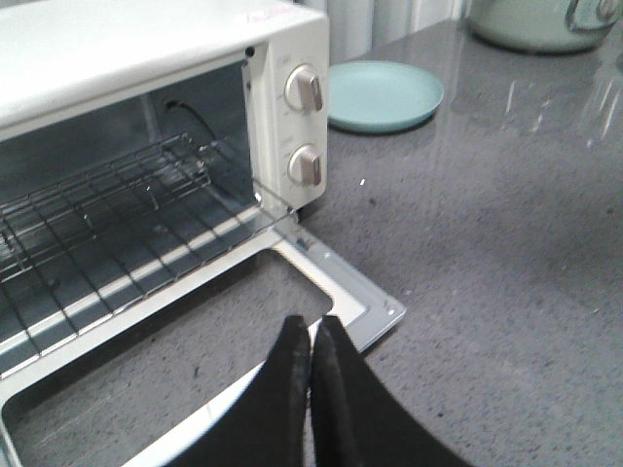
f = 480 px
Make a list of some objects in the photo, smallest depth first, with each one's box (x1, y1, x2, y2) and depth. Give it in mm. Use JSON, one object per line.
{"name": "white toaster oven", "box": [0, 0, 404, 407], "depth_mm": 526}
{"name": "light blue plate", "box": [328, 61, 444, 133], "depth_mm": 715}
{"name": "green pot", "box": [467, 0, 623, 53], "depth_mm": 796}

